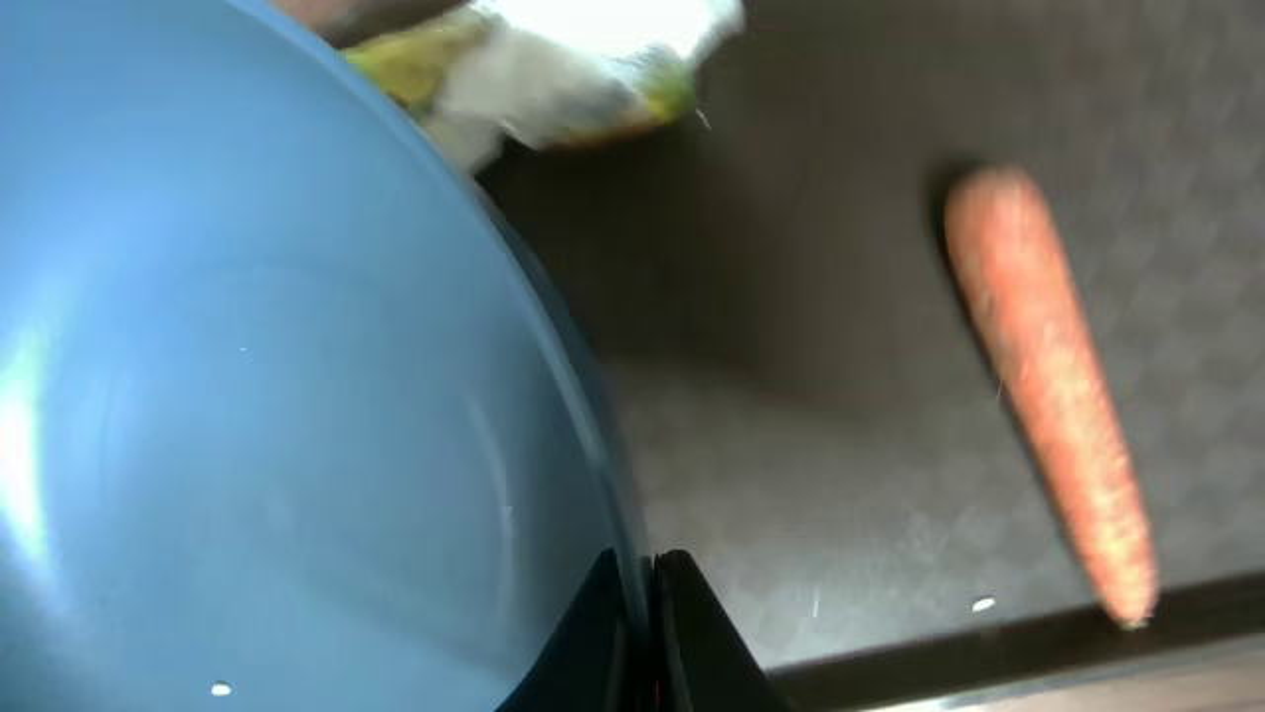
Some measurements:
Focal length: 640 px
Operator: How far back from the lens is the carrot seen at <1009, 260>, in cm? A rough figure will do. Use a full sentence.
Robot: From the viewpoint of this photo, the carrot seen at <1009, 260> is 18 cm away.
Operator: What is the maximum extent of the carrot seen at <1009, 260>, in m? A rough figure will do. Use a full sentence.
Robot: The length of the carrot seen at <1009, 260> is about 0.14 m.
